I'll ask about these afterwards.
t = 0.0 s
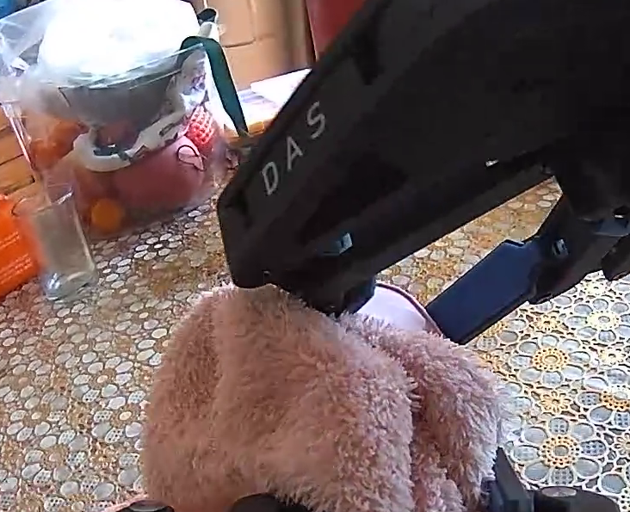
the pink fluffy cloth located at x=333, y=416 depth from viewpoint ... 4.3 inches
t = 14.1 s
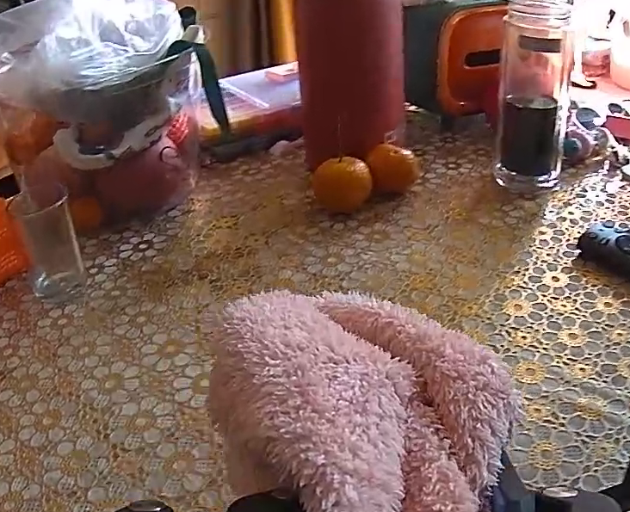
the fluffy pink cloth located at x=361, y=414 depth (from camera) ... 4.4 inches
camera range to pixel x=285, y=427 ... 4.2 inches
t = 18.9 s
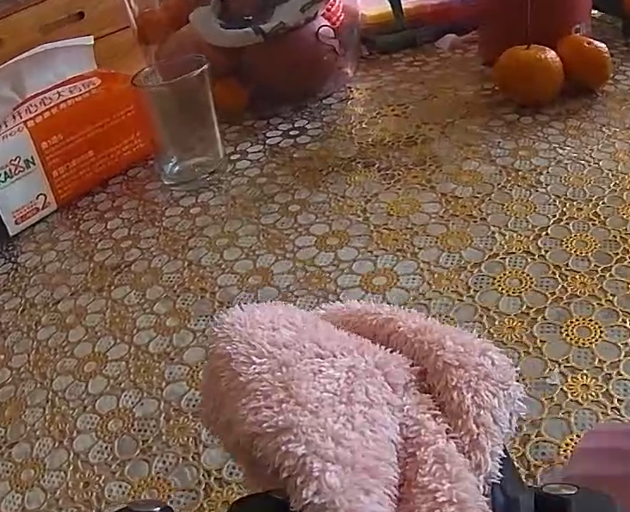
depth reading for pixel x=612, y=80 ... 19.0 inches
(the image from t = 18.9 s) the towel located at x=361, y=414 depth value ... 4.5 inches
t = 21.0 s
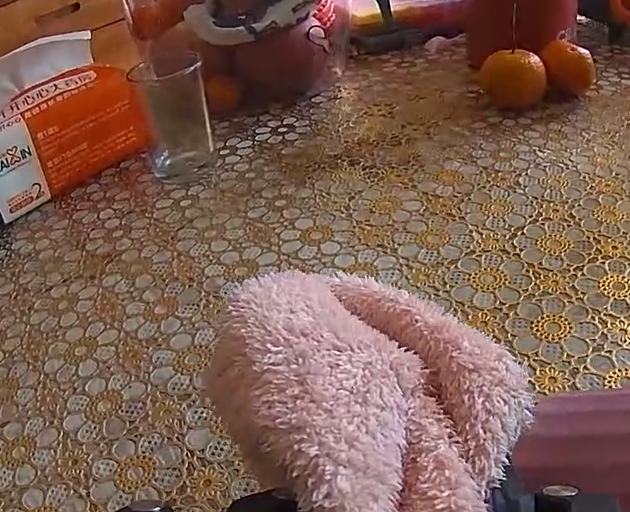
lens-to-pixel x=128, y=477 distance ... 10.0 inches
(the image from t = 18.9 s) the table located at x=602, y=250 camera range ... 12.3 inches
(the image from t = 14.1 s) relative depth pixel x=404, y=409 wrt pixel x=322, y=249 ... -15.8 inches
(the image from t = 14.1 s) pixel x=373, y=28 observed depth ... 21.7 inches
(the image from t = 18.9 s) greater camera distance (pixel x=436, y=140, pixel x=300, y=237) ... pixel x=436, y=140
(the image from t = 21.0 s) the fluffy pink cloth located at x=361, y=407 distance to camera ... 4.5 inches
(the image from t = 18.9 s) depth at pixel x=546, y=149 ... 16.0 inches
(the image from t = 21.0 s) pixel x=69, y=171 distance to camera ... 17.7 inches
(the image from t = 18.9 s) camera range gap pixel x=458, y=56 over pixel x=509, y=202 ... 7.9 inches
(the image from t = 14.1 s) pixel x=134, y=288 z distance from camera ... 19.4 inches
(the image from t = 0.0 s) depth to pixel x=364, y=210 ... 4.7 inches
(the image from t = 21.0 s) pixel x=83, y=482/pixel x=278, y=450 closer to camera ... pixel x=278, y=450
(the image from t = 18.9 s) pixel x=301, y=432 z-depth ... 4.2 inches
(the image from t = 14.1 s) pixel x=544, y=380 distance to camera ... 14.6 inches
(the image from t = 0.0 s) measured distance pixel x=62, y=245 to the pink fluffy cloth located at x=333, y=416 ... 16.6 inches
